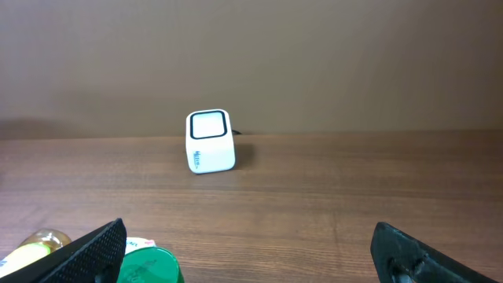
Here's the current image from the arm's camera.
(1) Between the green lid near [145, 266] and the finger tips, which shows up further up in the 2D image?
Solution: The finger tips.
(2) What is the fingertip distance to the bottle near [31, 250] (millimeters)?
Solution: 331 millimeters.
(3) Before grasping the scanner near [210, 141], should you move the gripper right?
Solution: Nope.
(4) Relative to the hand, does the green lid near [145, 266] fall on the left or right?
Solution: Left.
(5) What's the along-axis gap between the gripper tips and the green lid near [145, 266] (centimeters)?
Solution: 6.8 centimeters.
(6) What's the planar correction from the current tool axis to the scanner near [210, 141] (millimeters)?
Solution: Left by 76 millimeters, then down by 131 millimeters.
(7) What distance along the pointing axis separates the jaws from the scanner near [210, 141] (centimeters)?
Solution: 36.5 centimeters.
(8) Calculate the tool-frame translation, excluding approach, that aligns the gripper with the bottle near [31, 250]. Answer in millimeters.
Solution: Left by 251 millimeters, then down by 164 millimeters.
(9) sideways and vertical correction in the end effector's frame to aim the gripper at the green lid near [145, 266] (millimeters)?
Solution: Left by 81 millimeters, then down by 101 millimeters.
